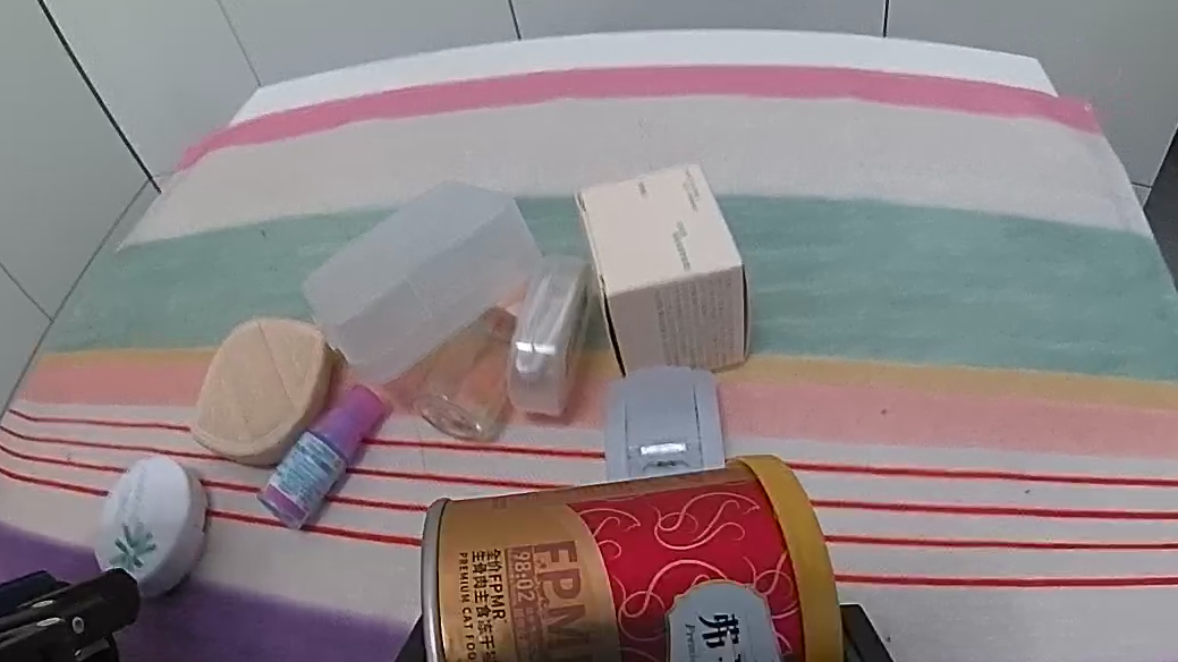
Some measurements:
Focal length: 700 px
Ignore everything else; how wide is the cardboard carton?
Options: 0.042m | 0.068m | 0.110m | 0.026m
0.042m

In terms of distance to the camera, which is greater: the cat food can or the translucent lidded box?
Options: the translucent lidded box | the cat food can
the translucent lidded box

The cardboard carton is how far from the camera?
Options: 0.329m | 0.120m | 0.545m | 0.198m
0.198m

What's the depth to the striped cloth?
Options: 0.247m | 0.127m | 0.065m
0.247m

